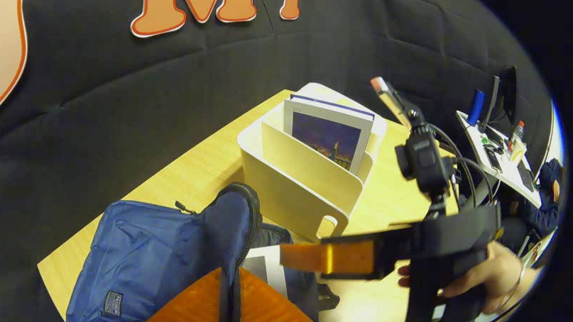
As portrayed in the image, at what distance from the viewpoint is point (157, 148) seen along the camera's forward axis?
1.506 feet

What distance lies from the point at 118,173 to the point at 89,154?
0.324 ft

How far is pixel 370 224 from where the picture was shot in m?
0.451

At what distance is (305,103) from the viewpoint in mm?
356

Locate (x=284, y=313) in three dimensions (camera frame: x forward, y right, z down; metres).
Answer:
(0.082, 0.005, 0.077)

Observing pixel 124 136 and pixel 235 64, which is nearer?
pixel 124 136

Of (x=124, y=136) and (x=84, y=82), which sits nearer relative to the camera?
(x=84, y=82)

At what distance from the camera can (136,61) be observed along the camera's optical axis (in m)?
0.295

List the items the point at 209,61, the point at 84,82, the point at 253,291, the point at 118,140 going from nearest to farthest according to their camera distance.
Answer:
the point at 253,291
the point at 84,82
the point at 118,140
the point at 209,61

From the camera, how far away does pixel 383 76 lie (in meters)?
0.966

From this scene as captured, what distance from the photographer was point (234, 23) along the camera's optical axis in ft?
1.522

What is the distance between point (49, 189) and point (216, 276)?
1.291 ft

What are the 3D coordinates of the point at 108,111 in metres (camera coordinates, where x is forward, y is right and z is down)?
(0.295, -0.298, -0.108)

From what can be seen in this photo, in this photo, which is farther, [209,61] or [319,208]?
[209,61]

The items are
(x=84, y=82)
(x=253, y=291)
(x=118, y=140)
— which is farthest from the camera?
(x=118, y=140)

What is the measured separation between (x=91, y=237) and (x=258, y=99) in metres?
0.661

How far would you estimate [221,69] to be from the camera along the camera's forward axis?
0.506 m

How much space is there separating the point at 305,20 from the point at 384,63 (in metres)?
0.432

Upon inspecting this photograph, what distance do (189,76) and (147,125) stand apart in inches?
6.05

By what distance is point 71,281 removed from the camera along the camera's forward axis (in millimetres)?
244

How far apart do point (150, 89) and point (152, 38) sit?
11.5 cm

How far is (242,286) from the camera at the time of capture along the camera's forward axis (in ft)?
0.344

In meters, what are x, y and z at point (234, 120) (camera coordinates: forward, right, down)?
(0.658, -0.150, -0.140)
